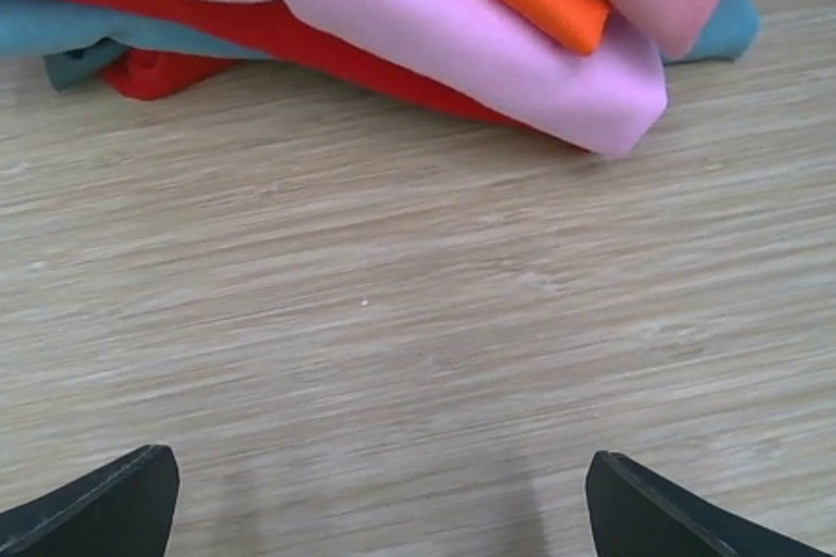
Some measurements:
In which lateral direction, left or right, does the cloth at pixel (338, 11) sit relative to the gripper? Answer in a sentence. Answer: In this image, the cloth at pixel (338, 11) sits on the gripper's left.
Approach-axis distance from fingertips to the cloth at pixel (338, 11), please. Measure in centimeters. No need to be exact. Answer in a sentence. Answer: The gripper's remaining advance to be level with the cloth at pixel (338, 11) is 11 cm.
